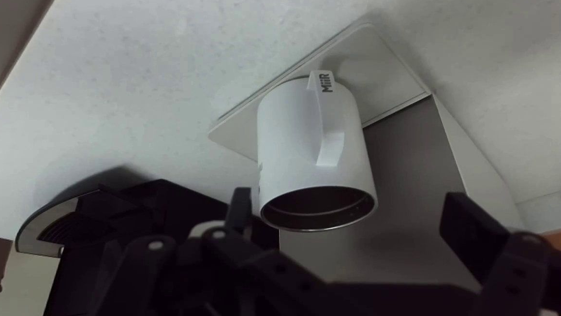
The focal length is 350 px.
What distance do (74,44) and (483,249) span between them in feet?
0.97

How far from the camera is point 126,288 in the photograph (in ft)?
0.29

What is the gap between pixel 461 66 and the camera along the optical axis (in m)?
0.30

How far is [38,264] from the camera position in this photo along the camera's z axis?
981 millimetres

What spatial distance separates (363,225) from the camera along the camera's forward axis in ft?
0.97

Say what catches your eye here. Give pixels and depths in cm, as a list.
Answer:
- drip tray (381, 70): 27.4 cm
- mug (305, 127): 23.9 cm

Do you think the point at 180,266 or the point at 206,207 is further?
the point at 206,207

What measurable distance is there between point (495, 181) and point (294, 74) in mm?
259

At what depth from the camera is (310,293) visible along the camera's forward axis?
0.08m

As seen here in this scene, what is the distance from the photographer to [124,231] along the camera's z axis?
18.10 inches

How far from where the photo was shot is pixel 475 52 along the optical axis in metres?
0.29

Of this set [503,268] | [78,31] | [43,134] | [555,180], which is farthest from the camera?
[555,180]

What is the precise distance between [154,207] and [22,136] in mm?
151

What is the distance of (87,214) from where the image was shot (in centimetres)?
43.1

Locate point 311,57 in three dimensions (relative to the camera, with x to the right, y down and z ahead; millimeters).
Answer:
(23, -76, 268)

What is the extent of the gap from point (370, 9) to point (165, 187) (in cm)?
31.4

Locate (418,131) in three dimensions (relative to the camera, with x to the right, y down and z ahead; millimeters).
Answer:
(114, -22, 294)

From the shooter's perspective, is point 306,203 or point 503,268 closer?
point 503,268
